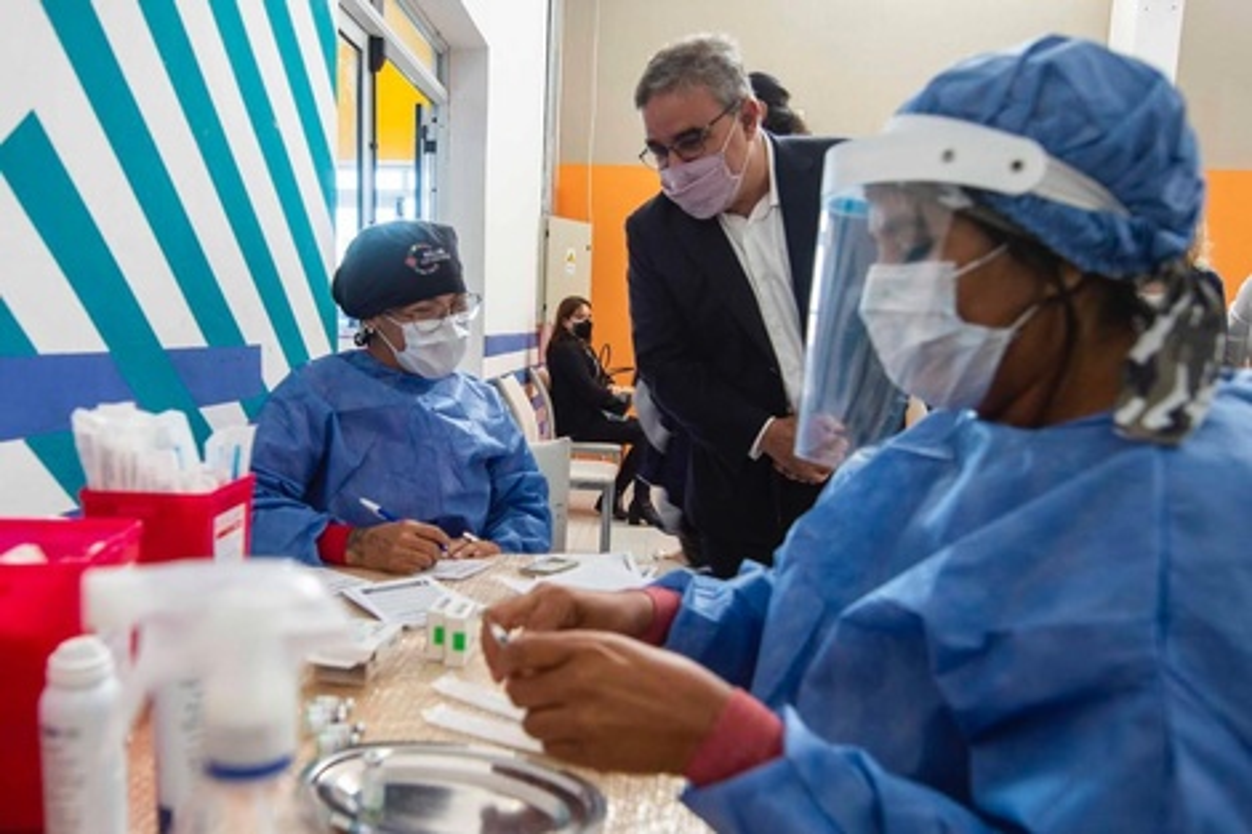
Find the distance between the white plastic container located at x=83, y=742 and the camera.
83.0 cm
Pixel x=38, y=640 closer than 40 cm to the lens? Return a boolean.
False
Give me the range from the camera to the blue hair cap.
94.8 cm
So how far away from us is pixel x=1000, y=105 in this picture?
98.3 cm
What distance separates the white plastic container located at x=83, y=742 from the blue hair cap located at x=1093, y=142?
81.4 cm
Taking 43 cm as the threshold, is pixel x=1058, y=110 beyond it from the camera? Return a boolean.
True
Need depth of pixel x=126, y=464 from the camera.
112.2 cm
